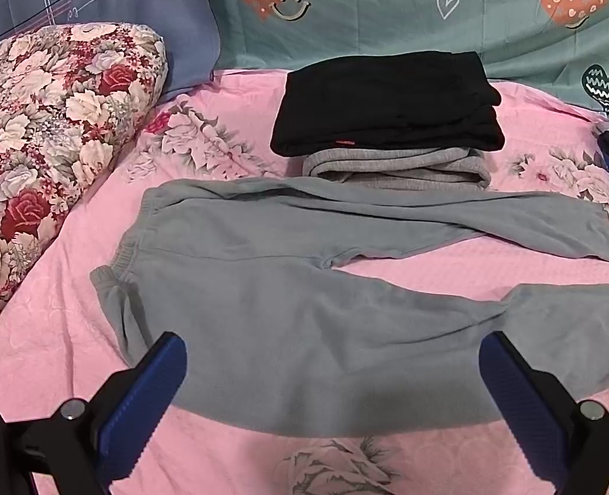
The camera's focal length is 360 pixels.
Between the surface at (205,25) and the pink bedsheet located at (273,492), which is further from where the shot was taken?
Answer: surface at (205,25)
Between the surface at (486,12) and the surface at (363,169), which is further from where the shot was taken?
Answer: surface at (486,12)
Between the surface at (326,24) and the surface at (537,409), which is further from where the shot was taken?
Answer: surface at (326,24)
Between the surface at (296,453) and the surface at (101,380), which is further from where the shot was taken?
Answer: surface at (101,380)
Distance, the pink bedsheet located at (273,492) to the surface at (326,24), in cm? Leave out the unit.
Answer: 71
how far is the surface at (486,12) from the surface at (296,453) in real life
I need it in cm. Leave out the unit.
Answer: 73
